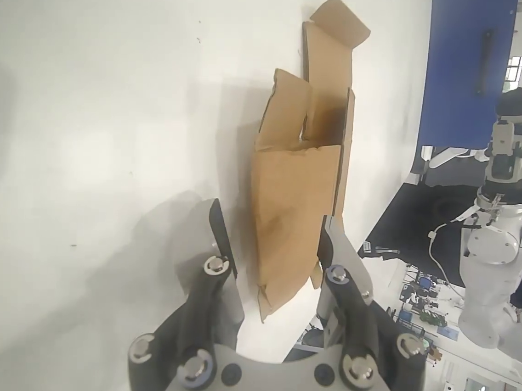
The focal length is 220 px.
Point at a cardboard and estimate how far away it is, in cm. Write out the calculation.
Location: (315, 194)
Edges: (279, 307), (324, 3)
Apparent size = √((324 - 279)² + (307 - 3)²) = 307 px
Actual size ≈ 21.6 cm
Depth = focal length · actual size / apparent size = 220 · 21.6 / 307 = 15.5 cm
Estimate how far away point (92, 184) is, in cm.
8.0
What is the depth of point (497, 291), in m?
0.430
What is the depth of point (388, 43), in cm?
25.8
